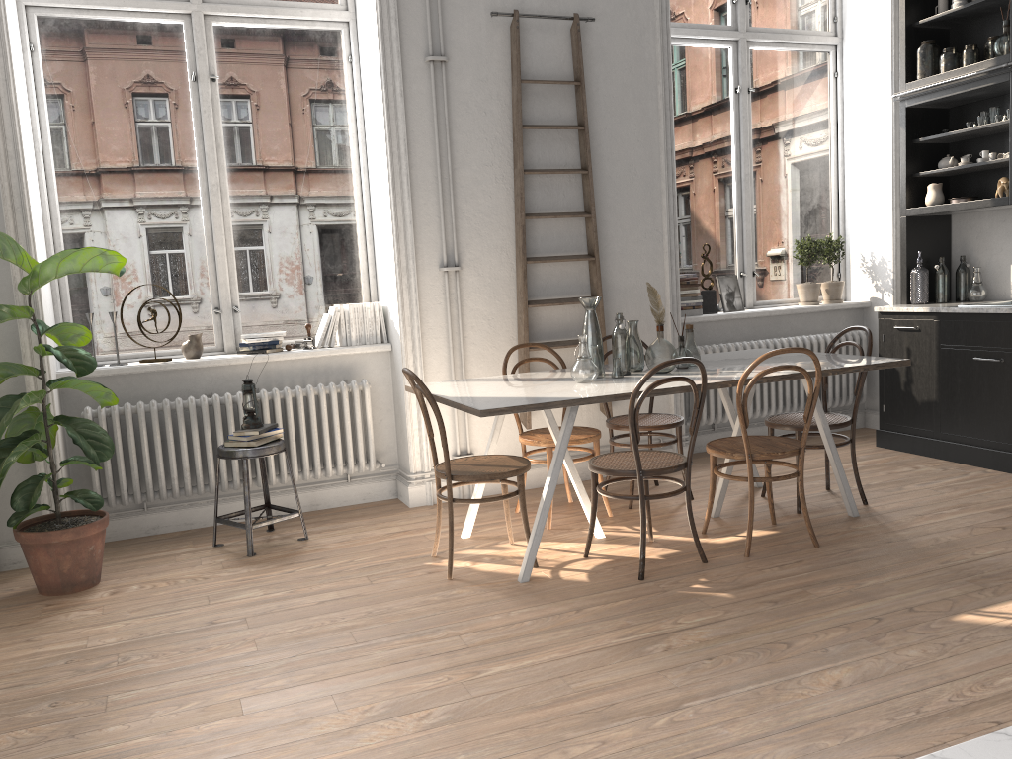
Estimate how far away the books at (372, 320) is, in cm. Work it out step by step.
Edge pixels: (371, 302), (375, 344)
True size ≈ 25.1 cm
Size in pixels = sqrt((375 - 371)^2 + (344 - 302)^2) = 42 px
Focal length ≈ 880 px
Depth = focal length * true size / size in pixels = 880 * 25.1 / 42 = 525.9 cm
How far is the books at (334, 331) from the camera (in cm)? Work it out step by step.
Edge pixels: (338, 311), (329, 347)
True size ≈ 21.9 cm
Size in pixels = sqrt((338 - 329)^2 + (347 - 311)^2) = 37 px
Depth = focal length * true size / size in pixels = 880 * 21.9 / 37 = 520.9 cm
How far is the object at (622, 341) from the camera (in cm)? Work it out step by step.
Edge pixels: (619, 312), (620, 377)
True size ≈ 31.4 cm
Size in pixels = sqrt((620 - 619)^2 + (377 - 312)^2) = 65 px
Depth = focal length * true size / size in pixels = 880 * 31.4 / 65 = 425.1 cm
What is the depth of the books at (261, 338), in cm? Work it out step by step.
Edge pixels: (241, 338), (283, 337)
True size ≈ 24.4 cm
Size in pixels = sqrt((283 - 241)^2 + (338 - 337)^2) = 42 px
Depth = focal length * true size / size in pixels = 880 * 24.4 / 42 = 511.2 cm
